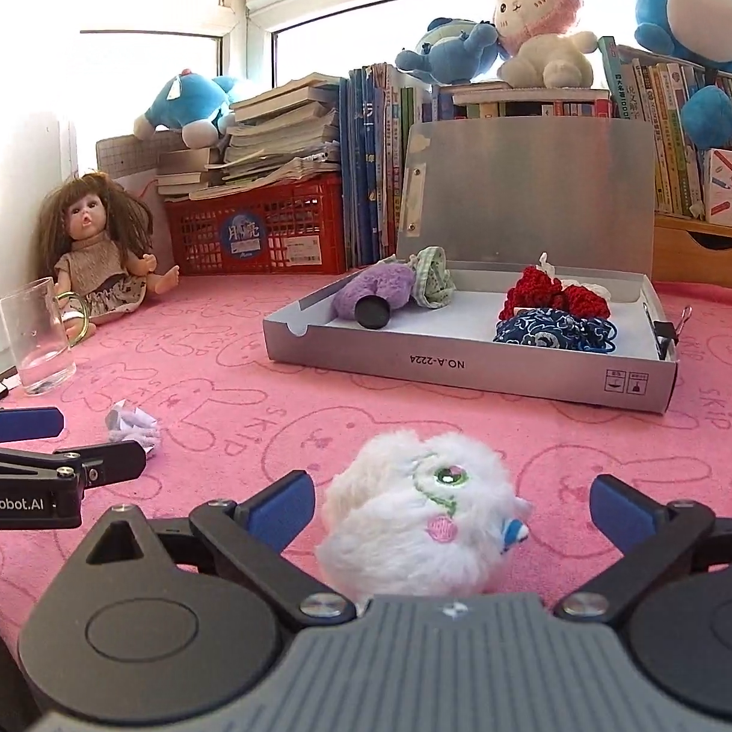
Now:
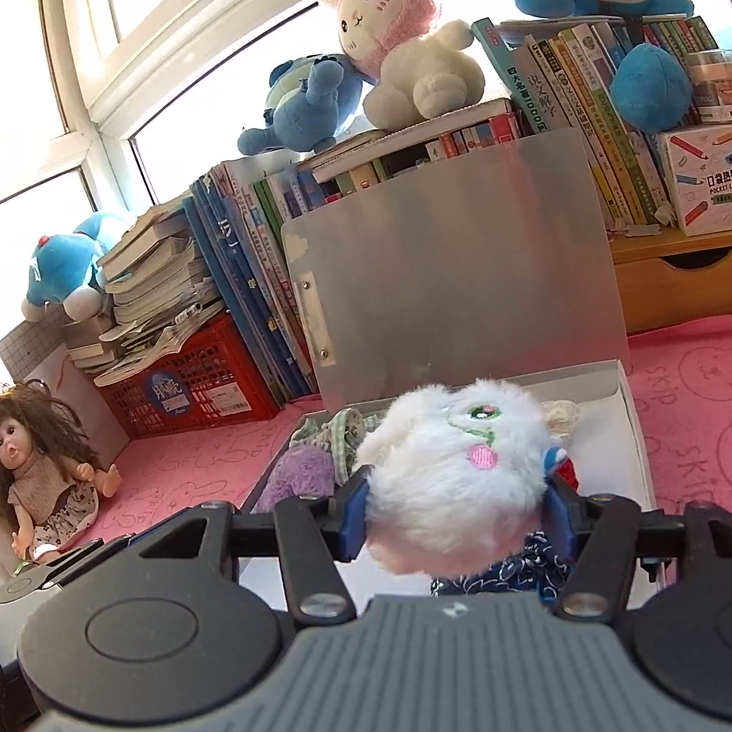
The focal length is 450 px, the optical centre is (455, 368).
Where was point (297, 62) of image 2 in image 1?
[456, 21]
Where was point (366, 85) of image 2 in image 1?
[500, 56]
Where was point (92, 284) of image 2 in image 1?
[214, 123]
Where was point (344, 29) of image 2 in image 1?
[502, 10]
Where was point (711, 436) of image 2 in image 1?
[703, 336]
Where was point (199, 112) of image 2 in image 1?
[347, 33]
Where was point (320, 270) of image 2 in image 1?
[432, 164]
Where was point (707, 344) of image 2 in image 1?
[707, 302]
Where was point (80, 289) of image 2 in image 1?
[204, 121]
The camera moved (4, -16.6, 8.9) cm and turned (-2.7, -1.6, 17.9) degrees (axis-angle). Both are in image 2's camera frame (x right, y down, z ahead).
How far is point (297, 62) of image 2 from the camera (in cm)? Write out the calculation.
Same point in image 1: (456, 21)
Lens distortion: too large to triangulate
Estimated depth ≈ 43.2 cm
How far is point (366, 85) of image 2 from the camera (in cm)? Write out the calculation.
Same point in image 1: (500, 56)
Lens distortion: too large to triangulate
Estimated depth ≈ 46.1 cm
